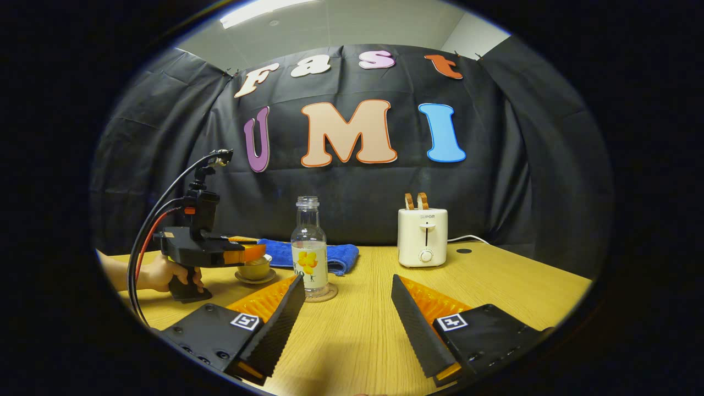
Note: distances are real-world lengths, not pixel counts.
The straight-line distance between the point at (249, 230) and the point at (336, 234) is 425 millimeters.
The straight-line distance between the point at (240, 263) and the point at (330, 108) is 690 millimeters.
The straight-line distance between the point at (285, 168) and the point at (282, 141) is 142 millimeters.
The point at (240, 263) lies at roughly 245 millimeters from the camera.
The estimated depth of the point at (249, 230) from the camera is 718 millimeters.
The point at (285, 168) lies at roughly 679 millimeters from the camera.
